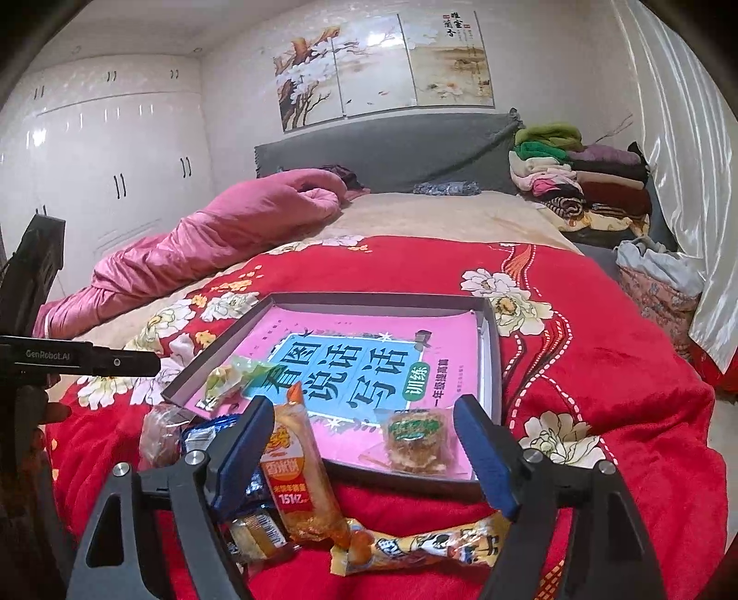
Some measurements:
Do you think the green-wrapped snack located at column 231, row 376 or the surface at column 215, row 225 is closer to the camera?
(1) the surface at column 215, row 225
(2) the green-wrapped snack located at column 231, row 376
2
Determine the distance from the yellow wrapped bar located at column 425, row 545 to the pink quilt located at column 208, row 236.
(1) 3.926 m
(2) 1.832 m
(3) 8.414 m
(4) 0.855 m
4
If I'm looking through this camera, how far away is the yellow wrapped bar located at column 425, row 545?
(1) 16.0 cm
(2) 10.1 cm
2
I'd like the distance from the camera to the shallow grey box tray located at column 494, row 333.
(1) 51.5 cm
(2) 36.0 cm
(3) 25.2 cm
3
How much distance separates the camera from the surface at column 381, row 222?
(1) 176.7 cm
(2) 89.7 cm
2
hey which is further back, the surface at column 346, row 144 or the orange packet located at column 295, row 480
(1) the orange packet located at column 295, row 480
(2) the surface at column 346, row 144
2
